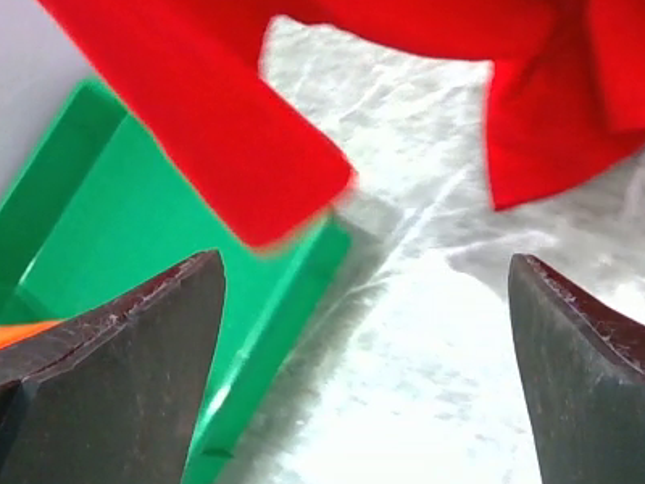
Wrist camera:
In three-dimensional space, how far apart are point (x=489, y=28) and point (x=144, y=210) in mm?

392 mm

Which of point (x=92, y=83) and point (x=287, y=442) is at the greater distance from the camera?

point (x=92, y=83)

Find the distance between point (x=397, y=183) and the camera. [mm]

494 mm

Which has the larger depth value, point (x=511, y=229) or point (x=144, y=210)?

point (x=144, y=210)

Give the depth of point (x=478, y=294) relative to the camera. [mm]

430 mm

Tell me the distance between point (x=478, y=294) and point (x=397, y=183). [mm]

115 mm

